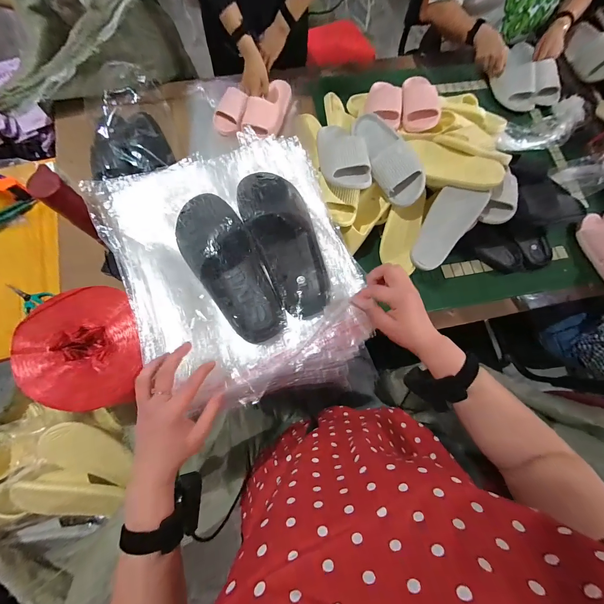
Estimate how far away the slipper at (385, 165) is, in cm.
72.3
